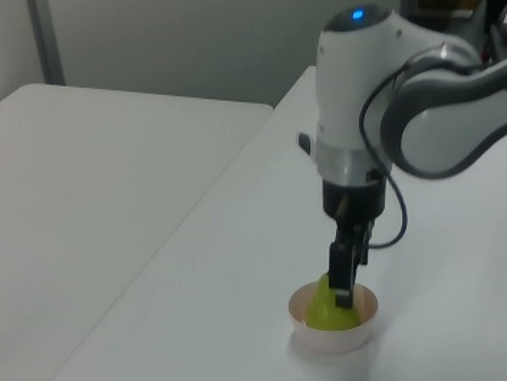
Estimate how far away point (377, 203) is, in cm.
100.7
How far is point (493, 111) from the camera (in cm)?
81.6
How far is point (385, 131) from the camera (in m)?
0.861
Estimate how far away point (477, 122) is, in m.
0.821
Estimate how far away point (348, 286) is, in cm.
102.6
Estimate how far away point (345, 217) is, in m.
1.012
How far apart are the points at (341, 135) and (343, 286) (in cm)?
18.2
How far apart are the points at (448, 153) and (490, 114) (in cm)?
5.1
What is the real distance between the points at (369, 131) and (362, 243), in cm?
15.2
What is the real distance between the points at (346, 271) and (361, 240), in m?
0.050
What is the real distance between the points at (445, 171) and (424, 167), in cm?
2.3
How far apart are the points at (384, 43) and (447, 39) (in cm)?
7.4
